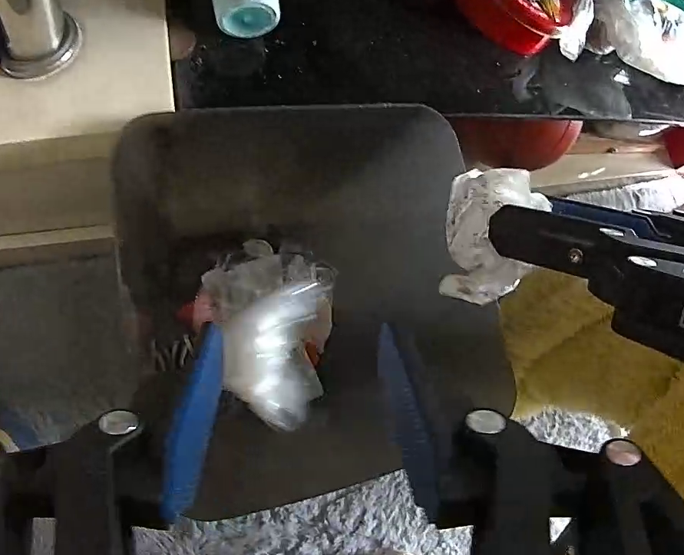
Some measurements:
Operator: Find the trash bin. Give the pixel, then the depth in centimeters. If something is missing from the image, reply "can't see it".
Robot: (289, 174), 23 cm
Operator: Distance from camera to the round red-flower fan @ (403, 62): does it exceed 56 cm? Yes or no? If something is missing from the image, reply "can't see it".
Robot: can't see it
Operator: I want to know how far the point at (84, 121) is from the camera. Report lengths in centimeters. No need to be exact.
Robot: 20
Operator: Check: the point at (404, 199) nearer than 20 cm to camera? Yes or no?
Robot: No
